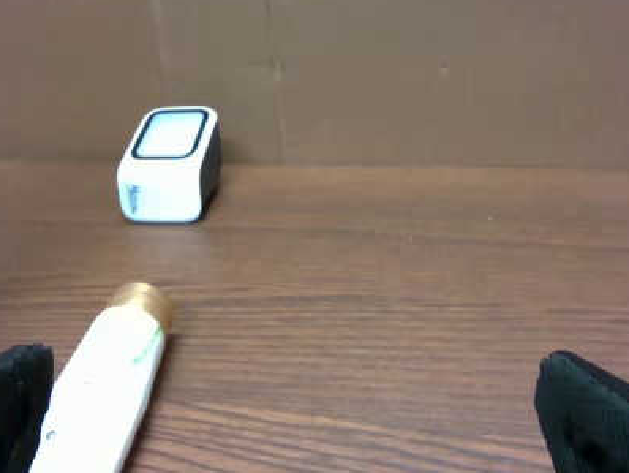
The three-part move needed to put the fingertips on the white tube is 4.4 inches left, 6.2 inches down and 5.8 inches forward.
The Euclidean distance from the gripper fingertips to the white barcode scanner is 17.7 inches.
